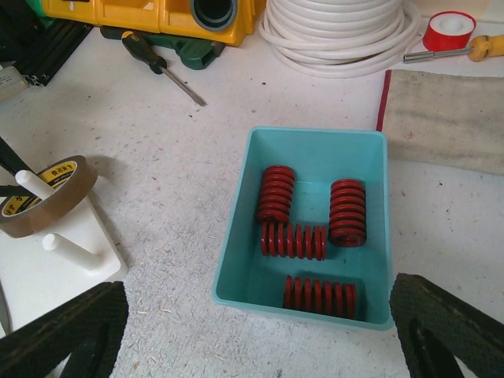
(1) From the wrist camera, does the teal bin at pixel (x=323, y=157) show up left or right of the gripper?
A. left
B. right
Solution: B.
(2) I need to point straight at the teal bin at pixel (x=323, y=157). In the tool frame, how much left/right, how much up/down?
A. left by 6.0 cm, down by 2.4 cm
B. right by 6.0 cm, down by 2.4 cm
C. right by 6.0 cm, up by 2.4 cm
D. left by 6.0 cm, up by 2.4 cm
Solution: B.
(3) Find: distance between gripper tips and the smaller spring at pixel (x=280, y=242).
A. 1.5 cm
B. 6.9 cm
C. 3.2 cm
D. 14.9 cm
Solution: D.
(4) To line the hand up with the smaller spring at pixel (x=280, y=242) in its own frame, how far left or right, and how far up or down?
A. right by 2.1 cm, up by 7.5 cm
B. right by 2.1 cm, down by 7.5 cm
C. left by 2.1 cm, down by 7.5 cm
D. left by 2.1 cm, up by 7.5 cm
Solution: B.
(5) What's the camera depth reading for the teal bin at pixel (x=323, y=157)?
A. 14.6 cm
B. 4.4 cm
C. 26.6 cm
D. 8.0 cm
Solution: C.
